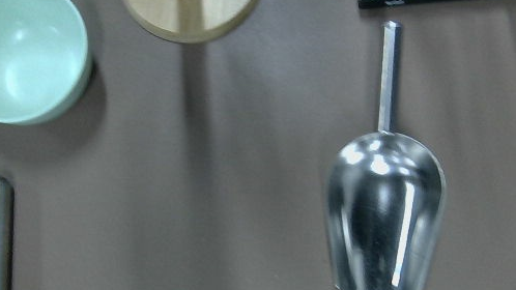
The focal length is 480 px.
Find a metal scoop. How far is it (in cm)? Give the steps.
Pixel: (385, 186)
Edge pixels: (336, 159), (440, 167)
Size in the image = sqrt((440 - 336)^2 + (167 - 159)^2) = 104 px
True size: about 8.6 cm
Distance from the camera = focal length * true size / size in the image = 480 * 8.6 / 104 = 39.7 cm
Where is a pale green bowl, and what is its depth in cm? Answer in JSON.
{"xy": [17, 62], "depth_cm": 48.0}
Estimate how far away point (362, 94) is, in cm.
45.4
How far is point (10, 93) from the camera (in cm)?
47.3
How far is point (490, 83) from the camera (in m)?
0.445
